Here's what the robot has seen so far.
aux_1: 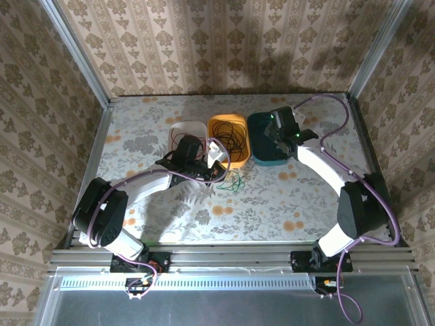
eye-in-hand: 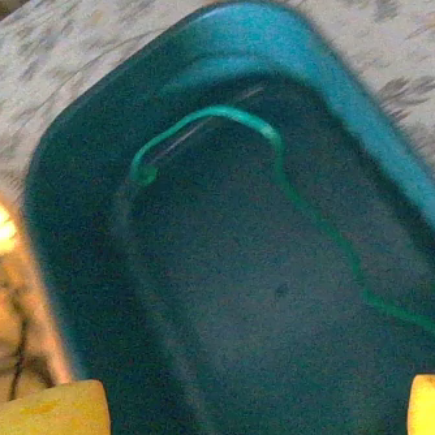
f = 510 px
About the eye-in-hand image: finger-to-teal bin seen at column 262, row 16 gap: 18.5 centimeters
